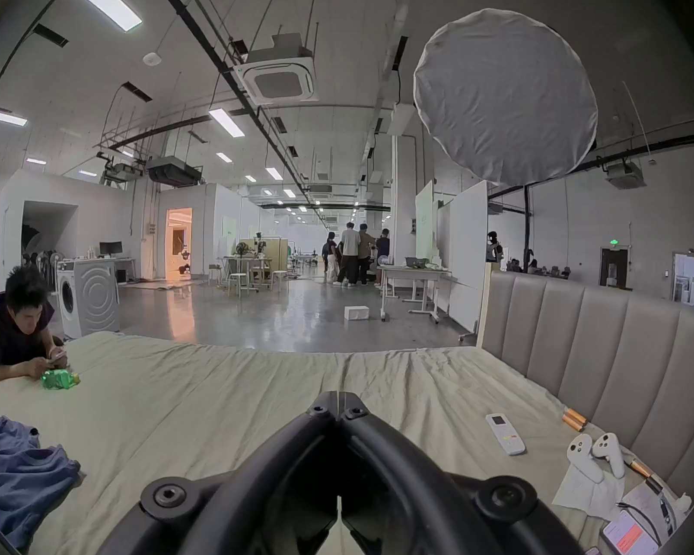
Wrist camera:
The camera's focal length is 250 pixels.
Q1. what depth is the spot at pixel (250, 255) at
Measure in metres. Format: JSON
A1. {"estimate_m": 6.157}

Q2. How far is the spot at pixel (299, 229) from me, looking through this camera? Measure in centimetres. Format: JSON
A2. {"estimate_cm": 739.1}

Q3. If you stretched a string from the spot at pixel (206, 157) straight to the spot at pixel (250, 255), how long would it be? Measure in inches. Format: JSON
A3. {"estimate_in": 147.8}

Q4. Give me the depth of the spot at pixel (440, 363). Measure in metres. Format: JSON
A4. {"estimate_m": 0.829}

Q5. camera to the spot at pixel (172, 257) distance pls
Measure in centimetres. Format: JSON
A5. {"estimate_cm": 639.8}

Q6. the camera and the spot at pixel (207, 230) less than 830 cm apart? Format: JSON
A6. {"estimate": true}

